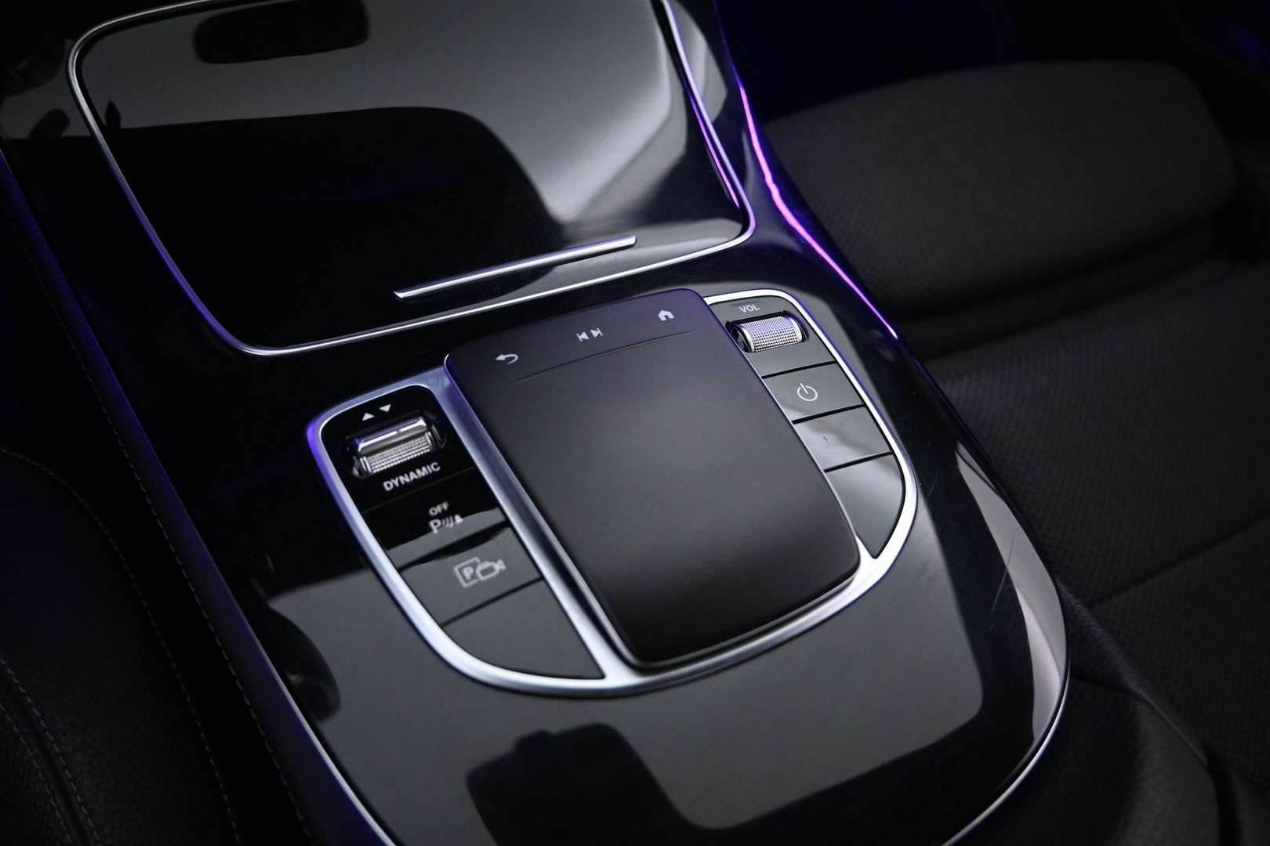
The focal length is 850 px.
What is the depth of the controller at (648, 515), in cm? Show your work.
Endpoints: (393, 596), (858, 390)
Actual size ~ 14.6 cm
Apparent size = sqrt((858 - 393)**2 + (596 - 390)**2) = 509 px
Depth = focal length * actual size / apparent size = 850 * 14.6 / 509 = 24.4 cm
